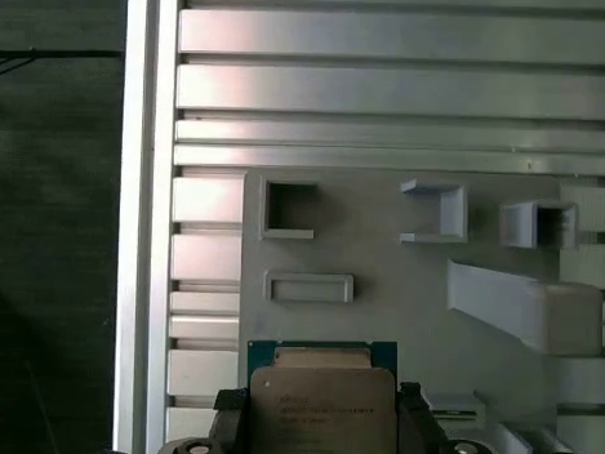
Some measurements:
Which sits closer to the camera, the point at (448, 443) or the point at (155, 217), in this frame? the point at (448, 443)
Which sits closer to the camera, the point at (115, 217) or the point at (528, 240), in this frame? the point at (528, 240)
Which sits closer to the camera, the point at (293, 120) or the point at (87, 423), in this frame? the point at (293, 120)
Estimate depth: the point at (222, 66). 35.7 cm
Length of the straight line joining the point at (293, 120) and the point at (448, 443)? 27.4 cm
